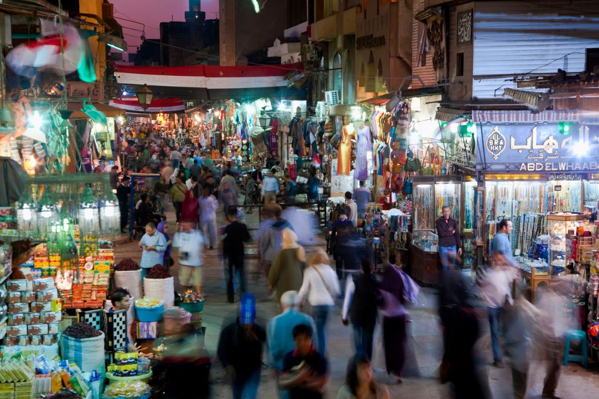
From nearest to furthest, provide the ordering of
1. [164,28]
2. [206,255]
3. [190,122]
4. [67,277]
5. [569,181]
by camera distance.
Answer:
[67,277] < [569,181] < [206,255] < [190,122] < [164,28]

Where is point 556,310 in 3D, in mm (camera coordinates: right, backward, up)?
(2835, -8125, -1229)

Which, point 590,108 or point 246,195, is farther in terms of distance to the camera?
point 246,195

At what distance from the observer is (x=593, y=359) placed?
9.84 meters

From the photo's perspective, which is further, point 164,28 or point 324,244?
point 164,28

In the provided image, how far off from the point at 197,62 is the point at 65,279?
2089 inches

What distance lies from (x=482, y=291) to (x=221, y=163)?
886 inches

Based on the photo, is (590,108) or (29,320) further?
(590,108)

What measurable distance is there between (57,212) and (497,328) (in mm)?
5660

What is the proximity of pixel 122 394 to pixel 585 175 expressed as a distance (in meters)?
10.3

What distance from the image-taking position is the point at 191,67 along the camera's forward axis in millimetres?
27016

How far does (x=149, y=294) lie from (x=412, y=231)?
256 inches

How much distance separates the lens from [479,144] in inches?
565

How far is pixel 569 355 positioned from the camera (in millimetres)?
9758

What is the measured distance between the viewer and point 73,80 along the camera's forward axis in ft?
63.0

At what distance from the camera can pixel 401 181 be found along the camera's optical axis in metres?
17.1

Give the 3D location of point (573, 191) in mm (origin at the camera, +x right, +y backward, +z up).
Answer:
(5432, -14633, 153)

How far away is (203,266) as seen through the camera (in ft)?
52.3

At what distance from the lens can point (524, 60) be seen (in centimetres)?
1506

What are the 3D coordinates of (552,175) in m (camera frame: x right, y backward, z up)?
(5.00, -14.57, 0.48)

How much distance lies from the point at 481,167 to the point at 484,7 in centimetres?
331

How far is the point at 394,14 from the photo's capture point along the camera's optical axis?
749 inches

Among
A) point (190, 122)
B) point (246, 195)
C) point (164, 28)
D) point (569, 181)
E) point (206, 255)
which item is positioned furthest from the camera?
point (164, 28)
